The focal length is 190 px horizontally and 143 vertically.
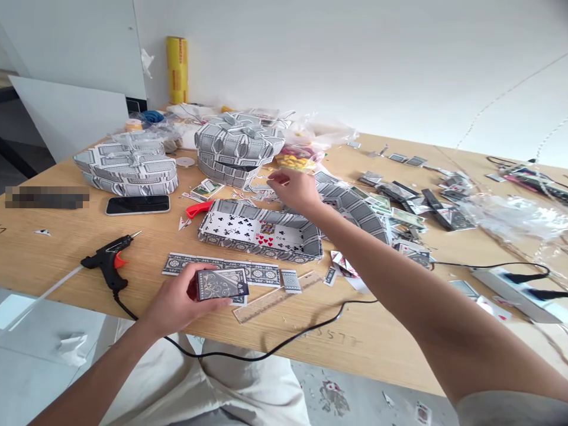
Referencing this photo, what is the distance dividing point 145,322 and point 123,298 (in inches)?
3.71

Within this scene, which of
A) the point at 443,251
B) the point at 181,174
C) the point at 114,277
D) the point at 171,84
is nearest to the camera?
the point at 114,277

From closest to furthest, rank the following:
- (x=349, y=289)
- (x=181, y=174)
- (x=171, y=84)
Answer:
(x=349, y=289), (x=181, y=174), (x=171, y=84)

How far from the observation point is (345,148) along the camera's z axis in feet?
3.50

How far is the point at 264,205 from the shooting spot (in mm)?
559

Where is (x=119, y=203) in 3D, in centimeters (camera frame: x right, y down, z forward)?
(-49.2, -4.0, 44.2)

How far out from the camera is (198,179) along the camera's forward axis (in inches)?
21.54

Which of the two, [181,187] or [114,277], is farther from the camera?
[181,187]

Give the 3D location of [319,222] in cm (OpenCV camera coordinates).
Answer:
(5.1, 2.1, 33.2)

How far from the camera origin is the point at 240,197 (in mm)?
542

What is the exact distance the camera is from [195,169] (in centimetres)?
57.7

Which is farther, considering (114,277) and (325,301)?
(325,301)

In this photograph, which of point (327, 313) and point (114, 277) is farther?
point (327, 313)

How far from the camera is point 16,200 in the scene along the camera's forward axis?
26.0cm

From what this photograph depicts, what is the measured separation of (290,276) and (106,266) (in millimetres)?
365

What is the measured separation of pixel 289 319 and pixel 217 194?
41.2 centimetres

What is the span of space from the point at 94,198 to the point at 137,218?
147mm

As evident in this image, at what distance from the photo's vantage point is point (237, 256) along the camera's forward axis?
404mm

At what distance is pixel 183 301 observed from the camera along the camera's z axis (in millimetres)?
242

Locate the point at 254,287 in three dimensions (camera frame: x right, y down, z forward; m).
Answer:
(-0.057, 0.196, 0.372)

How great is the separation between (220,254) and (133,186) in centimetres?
30.4

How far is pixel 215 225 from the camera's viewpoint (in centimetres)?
43.8

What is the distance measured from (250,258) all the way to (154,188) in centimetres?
33.1
